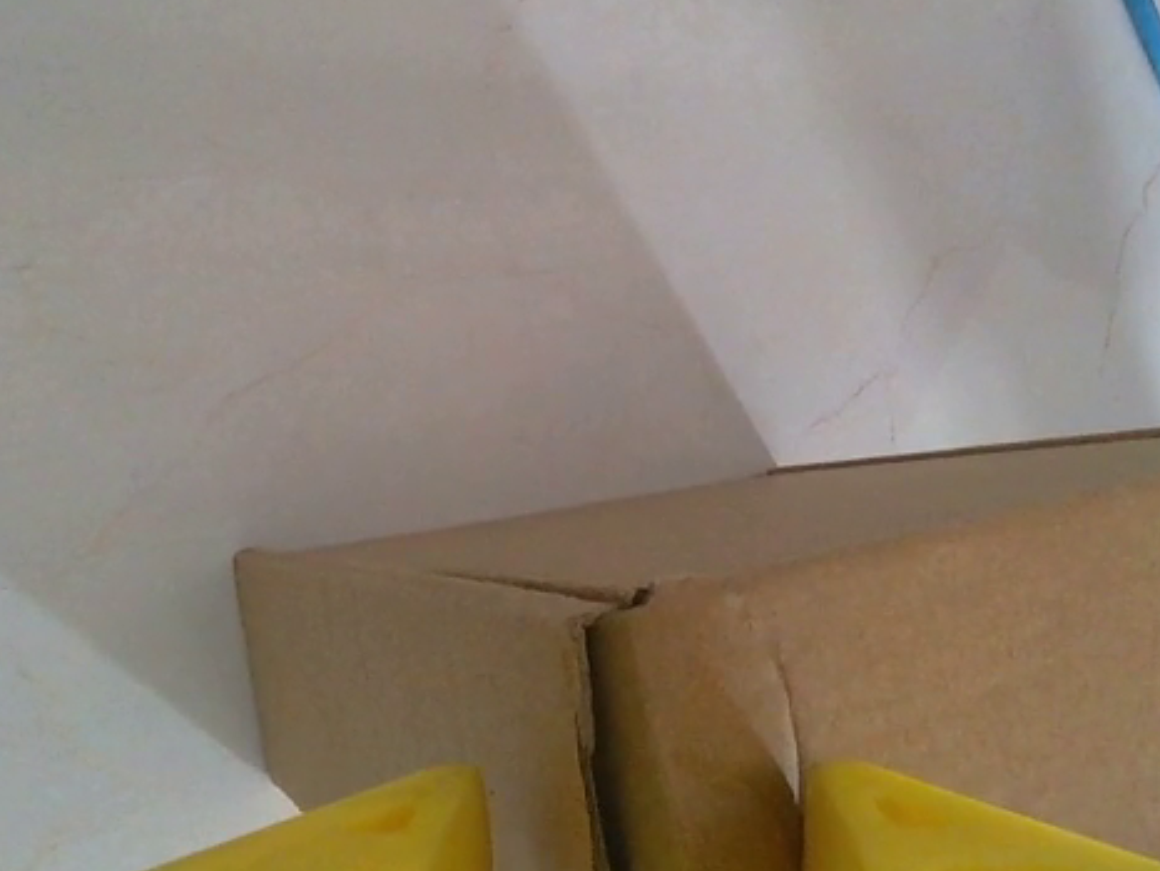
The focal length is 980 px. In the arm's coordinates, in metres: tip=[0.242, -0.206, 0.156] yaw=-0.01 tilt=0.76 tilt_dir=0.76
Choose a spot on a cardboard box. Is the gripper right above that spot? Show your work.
Cardboard box: at (1091, 638)
Going straight down, the gripper lands at: (642, 815)
Gap right in the image ≈ 0.067 m
Gap up in the image ≈ 0.011 m
Image right, in the arm's axes = (cos(yaw), sin(yaw)) = (cos(-0.01), sin(-0.01)) = (1.000, -0.010)
Image up, in the arm's axes = (-sin(yaw), cos(yaw)) = (0.010, 1.000)
Move = gap right * image right + gap up * image up = 0.067 * (1.000, -0.010) + 0.011 * (0.010, 1.000) = (0.067, 0.010) m
Goal = tip + move = (0.242, -0.206) + (0.067, 0.010) = (0.309, -0.196) m
Distance to move = sqrt(0.067^2 + 0.010^2) = 0.068 m
Lined up (within 0.02 m)? 0.068 >= 0.02, so no
